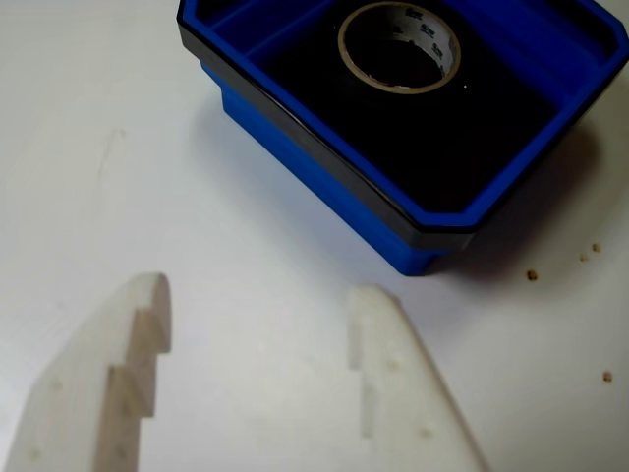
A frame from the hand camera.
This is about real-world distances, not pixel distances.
Input: Kindly provide the distance between the point at [263, 443] and the point at [488, 234].
Output: 26.9 centimeters
Input: Would you say the point at [263, 443] sits under 8 centimeters away from the camera?
Output: no
Input: depth of the point at [488, 234]
Output: 23.3 centimeters
Input: What distance is the point at [201, 423] from the camera at?
Output: 19.2 centimeters
Input: Looking at this photo, what's the depth of the point at [270, 436]?
Output: 19.0 centimeters
